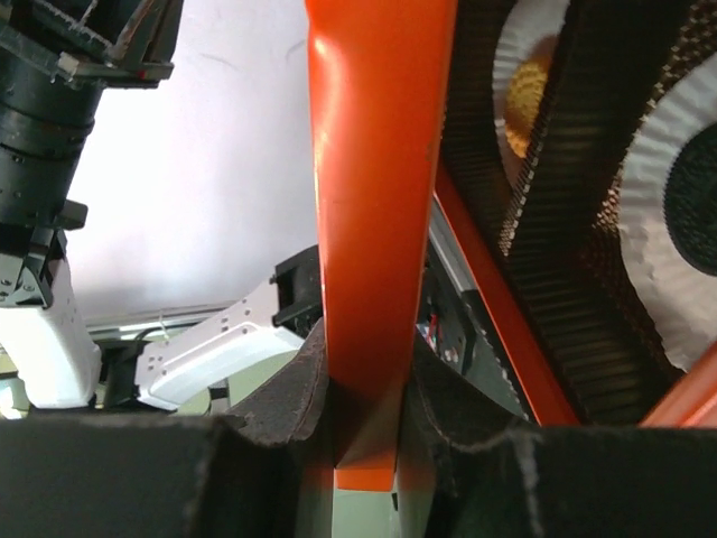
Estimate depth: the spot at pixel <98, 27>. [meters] 0.256m
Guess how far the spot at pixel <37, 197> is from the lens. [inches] 11.9in
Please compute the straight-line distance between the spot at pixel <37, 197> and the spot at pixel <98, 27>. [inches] 4.5in
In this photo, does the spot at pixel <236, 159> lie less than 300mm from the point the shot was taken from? nope
